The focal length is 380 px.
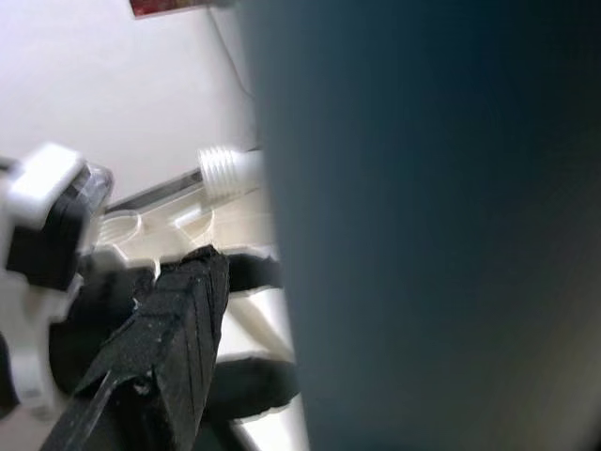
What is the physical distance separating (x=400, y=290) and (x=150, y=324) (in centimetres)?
4.5

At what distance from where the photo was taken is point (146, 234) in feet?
1.370

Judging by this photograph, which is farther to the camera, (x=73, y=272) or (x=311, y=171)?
(x=73, y=272)

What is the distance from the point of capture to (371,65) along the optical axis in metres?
0.046

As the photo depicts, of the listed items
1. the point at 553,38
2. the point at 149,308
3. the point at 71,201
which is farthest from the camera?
the point at 71,201

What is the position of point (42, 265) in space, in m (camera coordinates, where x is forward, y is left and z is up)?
(0.138, 0.094, -0.016)

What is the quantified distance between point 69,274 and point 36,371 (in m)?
0.039

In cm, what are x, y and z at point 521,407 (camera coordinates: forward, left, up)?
(7.2, -4.3, -3.6)

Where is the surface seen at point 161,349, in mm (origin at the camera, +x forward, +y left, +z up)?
(63, 23, -22)

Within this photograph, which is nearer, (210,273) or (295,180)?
(295,180)

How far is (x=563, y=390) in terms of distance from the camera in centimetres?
7.0

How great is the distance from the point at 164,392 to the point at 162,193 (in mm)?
454

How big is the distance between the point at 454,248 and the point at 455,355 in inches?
0.91

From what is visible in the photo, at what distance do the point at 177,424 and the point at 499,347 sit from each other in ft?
0.186

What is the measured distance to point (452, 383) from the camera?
0.070m

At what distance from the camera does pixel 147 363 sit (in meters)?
0.061

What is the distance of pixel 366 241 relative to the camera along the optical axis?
0.058 m

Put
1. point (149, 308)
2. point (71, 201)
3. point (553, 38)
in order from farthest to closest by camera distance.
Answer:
point (71, 201), point (149, 308), point (553, 38)

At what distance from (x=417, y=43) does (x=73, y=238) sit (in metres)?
0.138

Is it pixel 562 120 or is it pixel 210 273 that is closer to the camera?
pixel 562 120

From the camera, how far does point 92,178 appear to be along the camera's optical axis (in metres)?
0.151

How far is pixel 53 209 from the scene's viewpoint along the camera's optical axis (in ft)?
0.437

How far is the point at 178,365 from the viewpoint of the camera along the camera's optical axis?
0.066 meters
